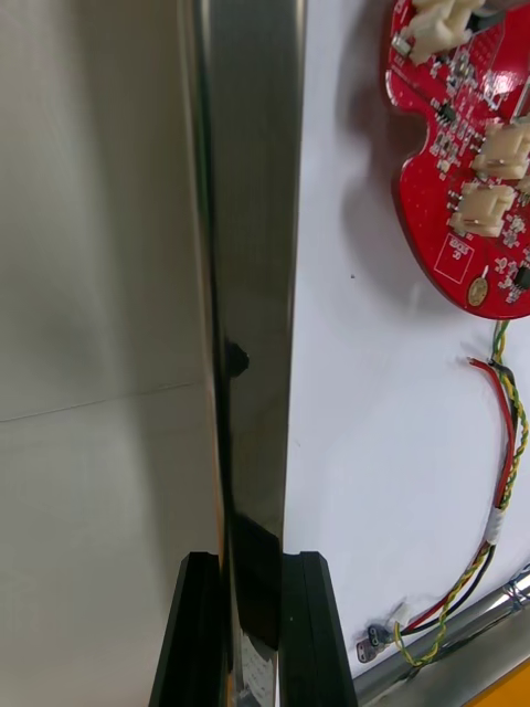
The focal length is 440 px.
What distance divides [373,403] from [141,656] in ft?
0.424

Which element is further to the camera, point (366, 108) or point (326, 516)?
point (326, 516)

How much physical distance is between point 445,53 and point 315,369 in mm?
83

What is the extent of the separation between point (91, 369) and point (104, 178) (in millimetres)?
44

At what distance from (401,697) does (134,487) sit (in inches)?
8.77

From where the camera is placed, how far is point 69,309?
9.6 centimetres

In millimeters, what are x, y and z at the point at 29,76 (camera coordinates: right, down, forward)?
(-39, -48, 75)

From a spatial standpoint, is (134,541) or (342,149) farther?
(134,541)

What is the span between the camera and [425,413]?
0.523 feet

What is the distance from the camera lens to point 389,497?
176 millimetres

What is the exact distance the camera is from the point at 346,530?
176mm

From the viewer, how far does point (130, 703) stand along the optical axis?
6.87 inches

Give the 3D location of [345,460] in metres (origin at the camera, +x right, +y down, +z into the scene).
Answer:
(0.032, 0.038, 0.155)

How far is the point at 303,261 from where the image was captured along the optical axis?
113mm

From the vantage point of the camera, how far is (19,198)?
83 mm

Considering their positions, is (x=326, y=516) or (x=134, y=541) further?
(x=326, y=516)

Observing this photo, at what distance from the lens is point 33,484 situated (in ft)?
0.370

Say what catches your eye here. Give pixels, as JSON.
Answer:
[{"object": "round red circuit board", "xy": [457, 167]}]
